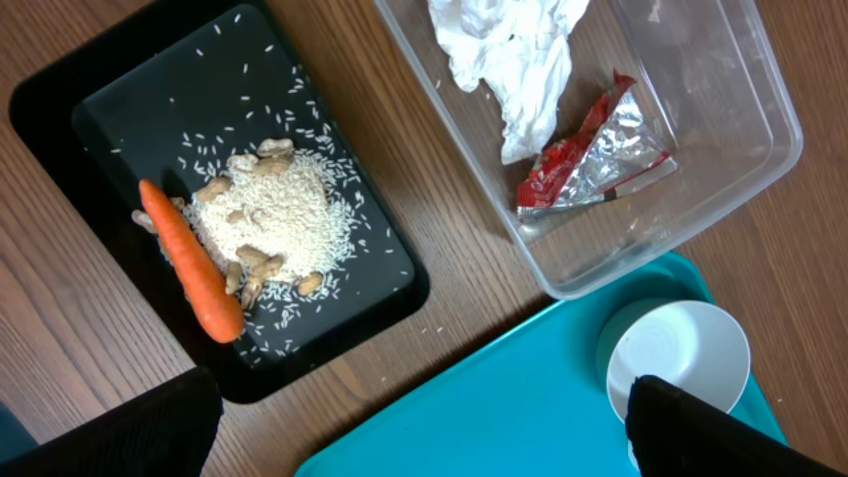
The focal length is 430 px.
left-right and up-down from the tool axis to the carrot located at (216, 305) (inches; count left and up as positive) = +6.2, -4.5
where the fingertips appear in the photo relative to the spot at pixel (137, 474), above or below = above
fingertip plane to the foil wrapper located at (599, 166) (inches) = 9.2
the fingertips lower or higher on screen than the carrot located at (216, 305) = lower
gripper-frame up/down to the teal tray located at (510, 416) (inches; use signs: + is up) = -9.6
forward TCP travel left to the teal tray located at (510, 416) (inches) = 8.2
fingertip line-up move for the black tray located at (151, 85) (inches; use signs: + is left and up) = +8.0, +1.4
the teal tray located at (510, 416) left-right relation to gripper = right
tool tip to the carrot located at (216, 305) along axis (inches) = 7.8
